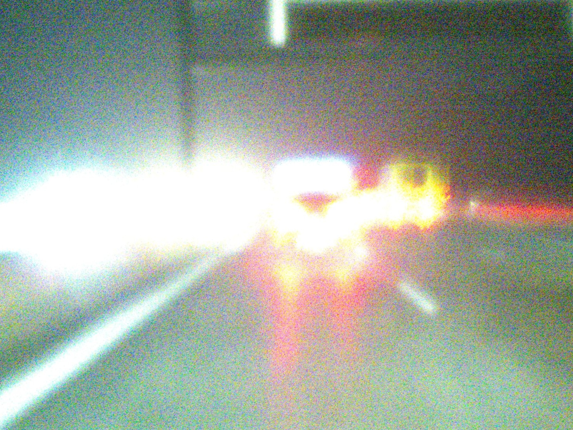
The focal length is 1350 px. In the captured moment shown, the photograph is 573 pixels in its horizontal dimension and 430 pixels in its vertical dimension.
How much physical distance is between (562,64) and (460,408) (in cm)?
4614

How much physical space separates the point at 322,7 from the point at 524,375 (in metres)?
43.9

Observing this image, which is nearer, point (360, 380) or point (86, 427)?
point (86, 427)

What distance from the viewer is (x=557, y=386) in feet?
35.5

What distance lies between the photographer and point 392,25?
54.2 meters

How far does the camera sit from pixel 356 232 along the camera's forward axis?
3023cm

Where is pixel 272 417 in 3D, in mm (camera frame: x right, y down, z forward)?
(-94, 1331, 8970)

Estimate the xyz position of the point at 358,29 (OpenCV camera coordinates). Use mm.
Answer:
(2885, -7362, 54225)

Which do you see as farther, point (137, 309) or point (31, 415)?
point (137, 309)

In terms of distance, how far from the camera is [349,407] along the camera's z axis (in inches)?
383

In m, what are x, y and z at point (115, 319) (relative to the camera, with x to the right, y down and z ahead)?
(-2.02, 1.23, 16.03)

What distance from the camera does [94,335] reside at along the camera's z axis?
1394 centimetres

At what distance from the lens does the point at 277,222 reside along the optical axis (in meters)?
30.3

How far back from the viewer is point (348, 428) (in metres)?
8.67

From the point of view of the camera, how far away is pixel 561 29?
178 ft

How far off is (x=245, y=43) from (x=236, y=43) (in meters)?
0.35

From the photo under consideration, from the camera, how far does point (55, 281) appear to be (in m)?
17.2

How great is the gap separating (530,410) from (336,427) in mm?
1660

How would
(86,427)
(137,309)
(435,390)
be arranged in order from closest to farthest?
(86,427)
(435,390)
(137,309)

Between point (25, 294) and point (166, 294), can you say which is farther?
point (166, 294)

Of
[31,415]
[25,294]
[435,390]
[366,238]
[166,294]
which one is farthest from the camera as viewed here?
[366,238]

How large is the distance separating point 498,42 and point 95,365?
44004 millimetres

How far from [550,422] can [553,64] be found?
46664mm
